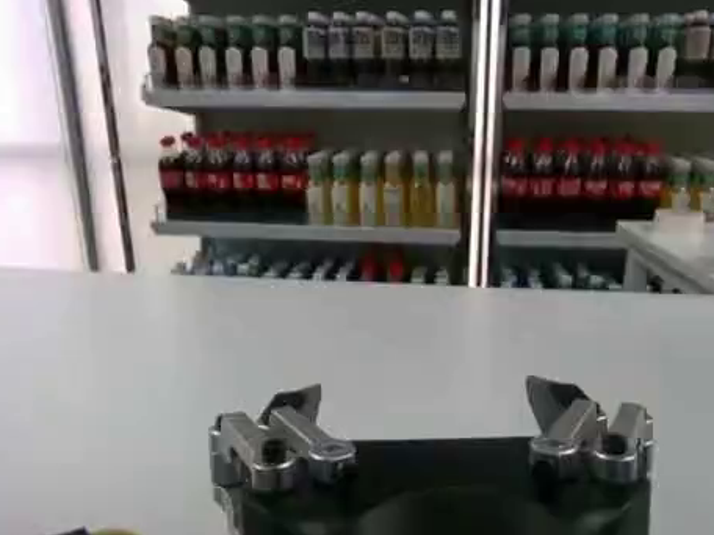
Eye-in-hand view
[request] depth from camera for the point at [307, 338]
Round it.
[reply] roughly 53 centimeters
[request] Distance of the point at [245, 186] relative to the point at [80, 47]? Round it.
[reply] roughly 117 centimeters
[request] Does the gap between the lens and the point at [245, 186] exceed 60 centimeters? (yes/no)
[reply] yes
